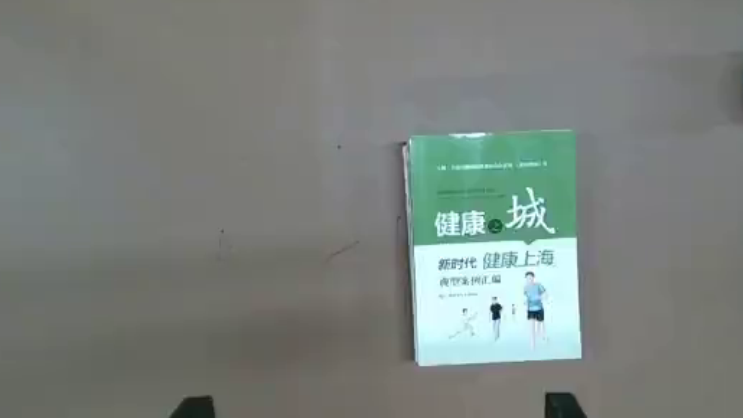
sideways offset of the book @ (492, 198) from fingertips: right by 3 in
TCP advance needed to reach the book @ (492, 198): 17 in
